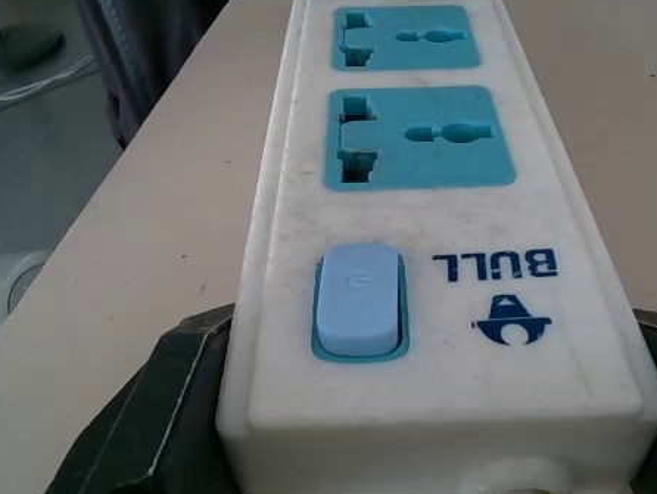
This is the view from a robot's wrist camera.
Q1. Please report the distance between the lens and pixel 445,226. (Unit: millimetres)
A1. 89 mm

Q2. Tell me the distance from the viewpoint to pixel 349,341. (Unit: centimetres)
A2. 7.3 cm

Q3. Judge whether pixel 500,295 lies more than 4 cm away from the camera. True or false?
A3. True

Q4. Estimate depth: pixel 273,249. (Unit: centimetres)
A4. 8.9 cm

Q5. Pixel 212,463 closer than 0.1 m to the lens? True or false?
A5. True

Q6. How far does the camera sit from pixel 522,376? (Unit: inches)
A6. 2.7 in

